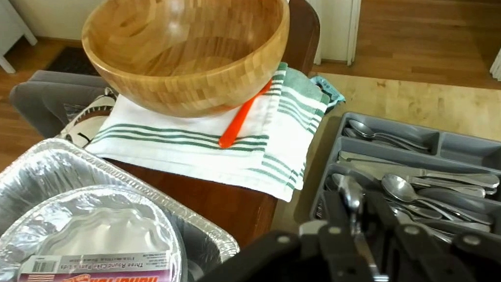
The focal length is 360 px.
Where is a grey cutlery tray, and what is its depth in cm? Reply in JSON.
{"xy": [463, 154], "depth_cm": 67.8}
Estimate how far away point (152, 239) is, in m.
0.408
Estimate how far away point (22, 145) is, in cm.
194.6
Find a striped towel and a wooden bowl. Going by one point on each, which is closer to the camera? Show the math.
Striped towel: at (273, 177), depth ~ 49.4 cm
Wooden bowl: at (186, 54), depth ~ 60.6 cm
Comparison: 49.4 < 60.6
Answer: striped towel
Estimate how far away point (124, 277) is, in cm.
39.2
